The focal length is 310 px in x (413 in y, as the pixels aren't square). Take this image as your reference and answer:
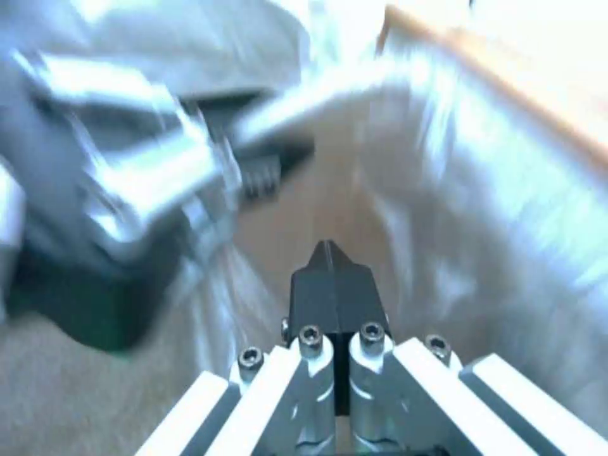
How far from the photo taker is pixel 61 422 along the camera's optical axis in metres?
0.416

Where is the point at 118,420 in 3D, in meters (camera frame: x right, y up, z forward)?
(-0.267, -0.203, 0.432)

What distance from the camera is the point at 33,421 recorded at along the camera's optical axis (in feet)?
1.344

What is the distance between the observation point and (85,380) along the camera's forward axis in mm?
450

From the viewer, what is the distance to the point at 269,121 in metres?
0.142

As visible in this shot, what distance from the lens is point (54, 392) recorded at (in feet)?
1.417

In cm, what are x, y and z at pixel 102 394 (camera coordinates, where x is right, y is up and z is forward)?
(-29.7, -18.1, 44.5)

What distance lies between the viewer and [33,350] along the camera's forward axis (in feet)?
1.489

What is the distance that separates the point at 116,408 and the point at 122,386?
25 millimetres

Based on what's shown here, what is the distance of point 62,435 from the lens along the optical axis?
0.408m

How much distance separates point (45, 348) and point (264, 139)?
517 millimetres

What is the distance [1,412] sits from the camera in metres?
0.407

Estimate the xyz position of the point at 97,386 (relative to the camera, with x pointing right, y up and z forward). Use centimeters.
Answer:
(-30.7, -17.3, 44.9)

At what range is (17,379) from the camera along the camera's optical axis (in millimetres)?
430
